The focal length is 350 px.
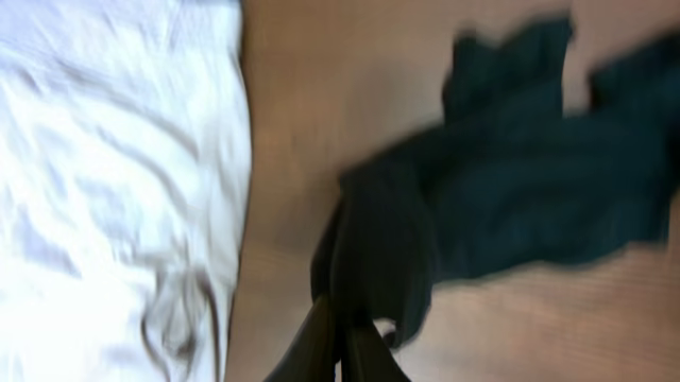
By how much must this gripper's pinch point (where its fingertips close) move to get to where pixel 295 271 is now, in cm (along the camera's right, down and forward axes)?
(-4.7, 5.0, 27.0)

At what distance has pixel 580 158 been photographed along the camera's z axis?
0.31 meters

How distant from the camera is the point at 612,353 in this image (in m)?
0.33

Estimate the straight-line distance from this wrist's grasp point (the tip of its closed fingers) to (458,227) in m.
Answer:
0.26

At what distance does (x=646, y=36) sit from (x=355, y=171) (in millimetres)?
290

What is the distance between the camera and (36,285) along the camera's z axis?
0.35m

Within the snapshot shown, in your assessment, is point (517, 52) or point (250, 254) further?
point (250, 254)

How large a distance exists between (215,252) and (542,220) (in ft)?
1.05

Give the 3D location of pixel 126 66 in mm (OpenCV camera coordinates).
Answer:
(-205, -120, 327)

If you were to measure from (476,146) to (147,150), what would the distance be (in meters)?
0.32

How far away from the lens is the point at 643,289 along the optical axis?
12.67 inches

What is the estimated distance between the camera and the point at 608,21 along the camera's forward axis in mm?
312

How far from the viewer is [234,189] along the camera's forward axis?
352 millimetres

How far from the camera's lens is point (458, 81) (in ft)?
1.08

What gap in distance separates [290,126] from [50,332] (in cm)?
34.1

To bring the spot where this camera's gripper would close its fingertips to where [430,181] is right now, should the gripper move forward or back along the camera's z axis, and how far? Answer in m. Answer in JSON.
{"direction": "forward", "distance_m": 0.235}

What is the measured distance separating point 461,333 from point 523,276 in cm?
8.3

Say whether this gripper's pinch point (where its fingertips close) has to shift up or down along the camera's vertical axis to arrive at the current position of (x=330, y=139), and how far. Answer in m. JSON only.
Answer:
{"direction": "up", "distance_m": 0.087}

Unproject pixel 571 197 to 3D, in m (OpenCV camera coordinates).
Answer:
(0.211, 0.006, 0.315)

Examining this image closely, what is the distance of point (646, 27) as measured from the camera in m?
0.31

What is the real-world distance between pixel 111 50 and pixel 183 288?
24.1 cm

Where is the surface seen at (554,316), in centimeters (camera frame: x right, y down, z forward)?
(20.7, 12.2, 33.4)

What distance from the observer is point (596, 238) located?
0.31m

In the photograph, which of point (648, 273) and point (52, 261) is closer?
point (648, 273)
